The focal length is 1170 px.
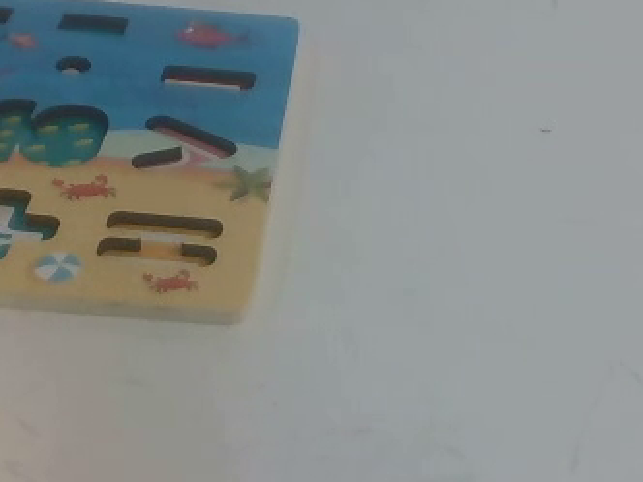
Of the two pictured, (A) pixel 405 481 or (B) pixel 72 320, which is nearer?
(A) pixel 405 481

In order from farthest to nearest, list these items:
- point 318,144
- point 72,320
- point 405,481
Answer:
point 318,144
point 72,320
point 405,481

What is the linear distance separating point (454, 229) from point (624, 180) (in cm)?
6.6

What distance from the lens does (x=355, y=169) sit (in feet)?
1.29

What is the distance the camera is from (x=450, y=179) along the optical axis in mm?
390

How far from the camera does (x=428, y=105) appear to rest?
427 mm

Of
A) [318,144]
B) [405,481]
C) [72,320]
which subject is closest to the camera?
[405,481]

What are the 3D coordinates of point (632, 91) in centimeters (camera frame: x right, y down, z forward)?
(11.4, -5.5, 44.1)

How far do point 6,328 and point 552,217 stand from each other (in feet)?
0.56

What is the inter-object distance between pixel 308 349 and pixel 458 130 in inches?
4.97

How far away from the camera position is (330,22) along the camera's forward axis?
18.65 inches

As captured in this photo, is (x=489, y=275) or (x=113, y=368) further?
(x=489, y=275)

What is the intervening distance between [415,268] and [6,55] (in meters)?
0.18

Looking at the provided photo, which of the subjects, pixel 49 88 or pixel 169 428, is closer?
pixel 169 428

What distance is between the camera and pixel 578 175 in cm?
39.6

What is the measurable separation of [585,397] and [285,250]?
0.330 feet

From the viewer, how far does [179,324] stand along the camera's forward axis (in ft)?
1.07

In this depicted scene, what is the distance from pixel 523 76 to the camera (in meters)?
0.45

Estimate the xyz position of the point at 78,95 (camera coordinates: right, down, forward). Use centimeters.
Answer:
(-8.6, -5.1, 41.5)

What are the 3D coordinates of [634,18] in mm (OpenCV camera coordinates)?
(126, -90, 487)

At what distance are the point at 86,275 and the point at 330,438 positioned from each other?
0.304ft

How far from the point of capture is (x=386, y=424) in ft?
0.98

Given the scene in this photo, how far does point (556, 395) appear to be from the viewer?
311 millimetres
